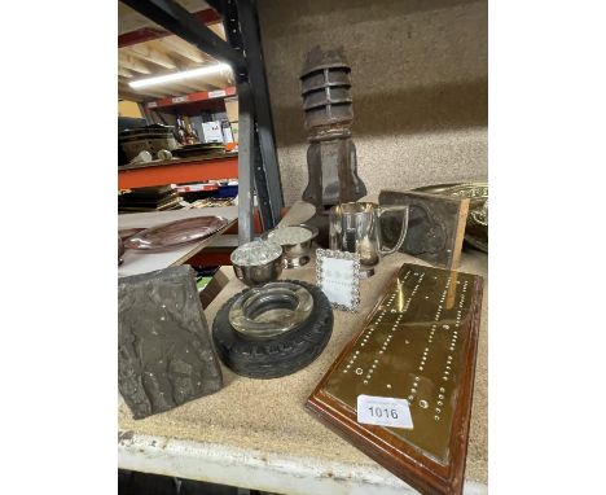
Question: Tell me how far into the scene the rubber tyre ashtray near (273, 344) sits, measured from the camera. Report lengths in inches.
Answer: About 17.6 in.

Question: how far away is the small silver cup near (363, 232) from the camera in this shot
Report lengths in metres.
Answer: About 0.628 m.

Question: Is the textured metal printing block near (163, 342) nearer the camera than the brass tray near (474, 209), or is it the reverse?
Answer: The textured metal printing block, it seems.

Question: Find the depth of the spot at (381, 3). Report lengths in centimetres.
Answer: 93.4 cm.

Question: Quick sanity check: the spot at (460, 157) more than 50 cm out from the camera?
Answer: Yes.

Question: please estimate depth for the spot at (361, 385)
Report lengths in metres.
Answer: I'd estimate 0.407 m.

